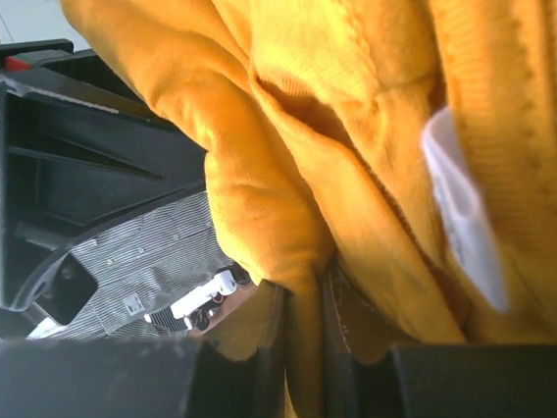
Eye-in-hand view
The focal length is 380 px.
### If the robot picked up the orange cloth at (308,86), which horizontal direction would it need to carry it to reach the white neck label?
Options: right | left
right

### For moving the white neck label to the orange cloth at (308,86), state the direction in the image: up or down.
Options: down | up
up

